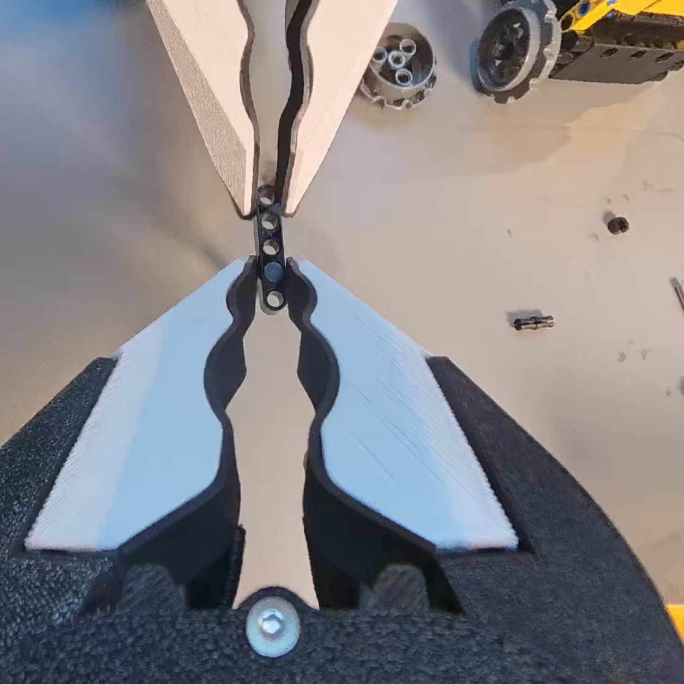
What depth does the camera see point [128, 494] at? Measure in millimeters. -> 68 millimeters.
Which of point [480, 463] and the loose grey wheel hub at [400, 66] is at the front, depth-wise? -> Point [480, 463].
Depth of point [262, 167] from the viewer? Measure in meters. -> 0.190 meters.
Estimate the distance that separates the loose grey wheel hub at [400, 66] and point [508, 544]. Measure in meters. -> 0.190 meters.
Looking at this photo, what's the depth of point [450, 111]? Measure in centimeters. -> 21.8 centimeters.
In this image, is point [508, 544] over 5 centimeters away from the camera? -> Yes.
